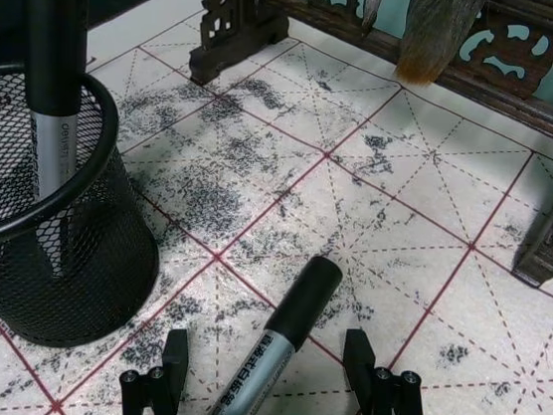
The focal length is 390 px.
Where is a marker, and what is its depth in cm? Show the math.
Position in the image: (288, 326)
Edges: (259, 339), (288, 359)
Size in the image = √((288 − 259)² + (359 − 339)²) = 35 px
Real size ≈ 1.6 cm
Depth = focal length × real size / size in the image = 390 × 1.6 / 35 = 17.8 cm
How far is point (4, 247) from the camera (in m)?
0.12
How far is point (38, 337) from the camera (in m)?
0.18
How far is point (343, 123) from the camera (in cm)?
27.6
